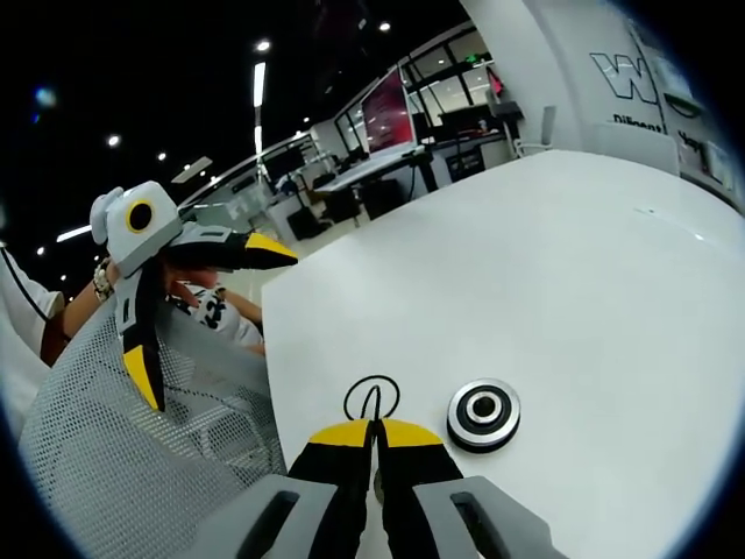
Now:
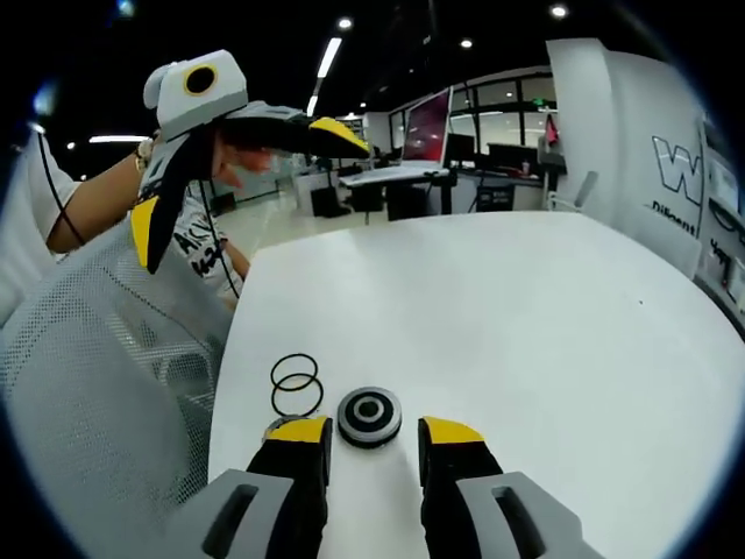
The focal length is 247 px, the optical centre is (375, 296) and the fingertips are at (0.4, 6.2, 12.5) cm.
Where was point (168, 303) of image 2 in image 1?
[185, 374]
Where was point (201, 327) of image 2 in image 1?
[229, 384]
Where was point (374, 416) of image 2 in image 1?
[491, 415]
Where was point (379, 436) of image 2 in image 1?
[497, 437]
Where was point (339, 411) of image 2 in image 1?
[448, 412]
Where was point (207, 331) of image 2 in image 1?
[237, 385]
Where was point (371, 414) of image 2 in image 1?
[488, 412]
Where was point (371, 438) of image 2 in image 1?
[486, 441]
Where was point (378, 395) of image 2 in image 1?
[490, 387]
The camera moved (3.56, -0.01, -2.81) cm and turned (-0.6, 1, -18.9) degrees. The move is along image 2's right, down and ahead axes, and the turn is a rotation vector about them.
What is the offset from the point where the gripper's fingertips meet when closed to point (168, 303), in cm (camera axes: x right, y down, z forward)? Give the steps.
Match in image 1: (185, 374)
Lens distortion: too large to triangulate
Estimated depth ≈ 20.0 cm
Right of the camera ≈ -22.8 cm
Down from the camera ≈ 0.7 cm
Offset = (right, down, depth) - fingertips = (-22.8, 0.7, 20.0) - (0.4, 6.2, 12.5) = (-23.2, -5.5, 7.5) cm
Between the fingers? no
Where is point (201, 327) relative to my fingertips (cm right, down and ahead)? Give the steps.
Match in image 1: (229, 384)
Lens distortion: too large to triangulate
Estimated depth ≈ 23.4 cm
Right of the camera ≈ -20.2 cm
Down from the camera ≈ 3.6 cm
Offset = (right, down, depth) - fingertips = (-20.2, 3.6, 23.4) - (0.4, 6.2, 12.5) = (-20.6, -2.6, 10.9) cm
Between the fingers? no
